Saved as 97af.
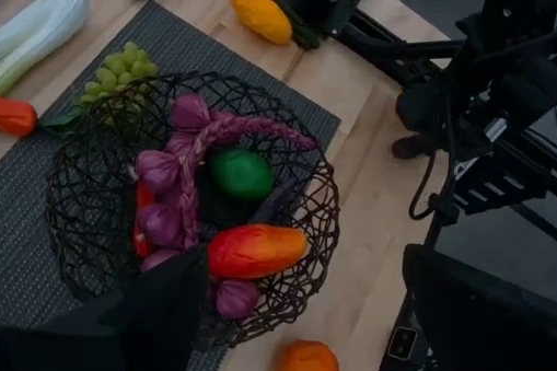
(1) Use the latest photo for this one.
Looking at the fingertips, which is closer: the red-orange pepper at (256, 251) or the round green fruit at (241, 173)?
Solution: red-orange pepper
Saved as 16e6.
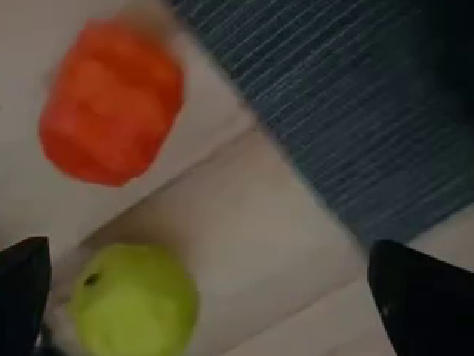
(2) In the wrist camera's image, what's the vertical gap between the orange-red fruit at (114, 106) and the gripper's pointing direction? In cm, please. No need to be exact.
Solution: 2 up
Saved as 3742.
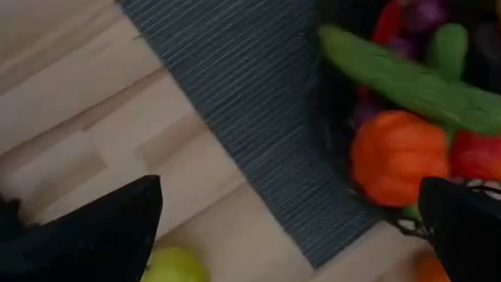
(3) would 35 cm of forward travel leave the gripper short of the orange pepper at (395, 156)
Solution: No
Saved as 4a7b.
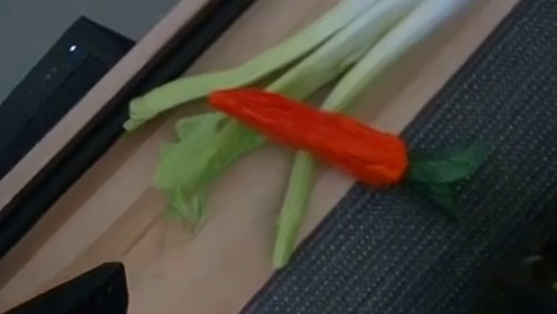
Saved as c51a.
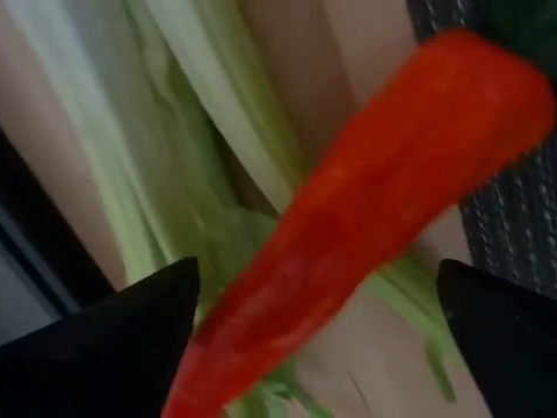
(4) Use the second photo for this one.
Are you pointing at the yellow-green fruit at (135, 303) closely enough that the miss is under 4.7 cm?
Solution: No
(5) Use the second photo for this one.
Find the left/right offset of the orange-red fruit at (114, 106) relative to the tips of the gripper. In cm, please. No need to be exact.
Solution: 3 left
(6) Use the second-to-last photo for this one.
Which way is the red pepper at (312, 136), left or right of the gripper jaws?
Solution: right
